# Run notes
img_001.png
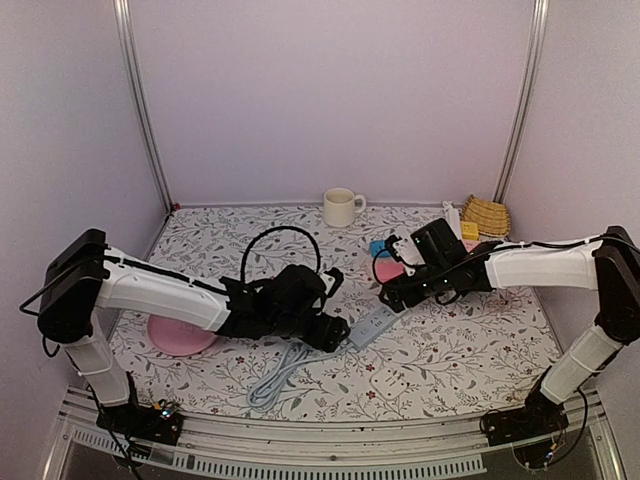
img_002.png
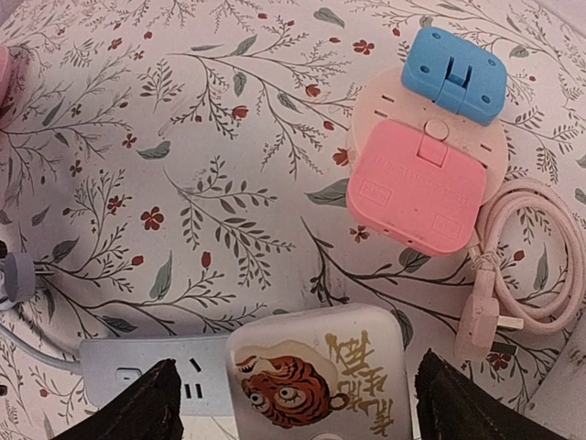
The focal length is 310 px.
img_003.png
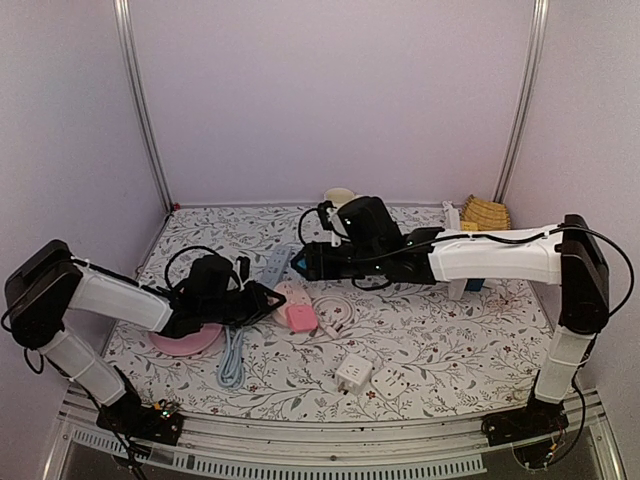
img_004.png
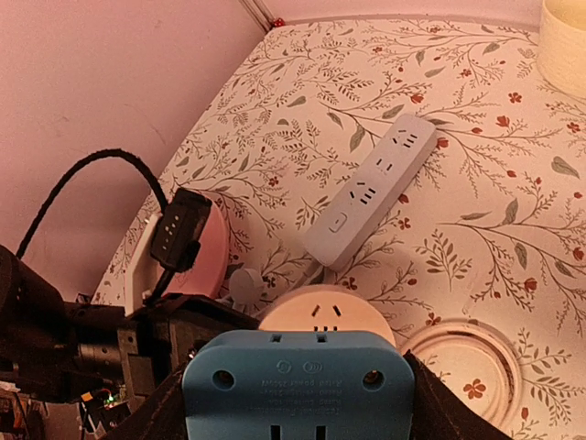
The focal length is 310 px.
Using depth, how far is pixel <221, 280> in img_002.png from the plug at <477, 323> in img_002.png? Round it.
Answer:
Around 0.14 m
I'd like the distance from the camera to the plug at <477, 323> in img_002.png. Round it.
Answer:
Around 0.13 m
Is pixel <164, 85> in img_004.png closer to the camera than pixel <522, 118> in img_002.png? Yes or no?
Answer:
No
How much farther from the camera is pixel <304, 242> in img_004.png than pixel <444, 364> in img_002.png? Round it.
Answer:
0.21 m
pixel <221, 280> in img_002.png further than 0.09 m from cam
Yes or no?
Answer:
Yes
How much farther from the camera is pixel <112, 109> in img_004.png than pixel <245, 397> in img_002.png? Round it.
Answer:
0.40 m
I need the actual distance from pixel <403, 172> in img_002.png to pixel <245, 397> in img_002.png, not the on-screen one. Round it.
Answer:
Around 0.12 m
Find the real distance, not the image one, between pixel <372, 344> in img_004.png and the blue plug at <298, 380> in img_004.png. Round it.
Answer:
Around 0.02 m
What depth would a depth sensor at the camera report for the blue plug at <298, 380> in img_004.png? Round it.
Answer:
Around 0.07 m
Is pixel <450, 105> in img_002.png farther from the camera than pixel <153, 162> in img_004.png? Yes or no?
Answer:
No
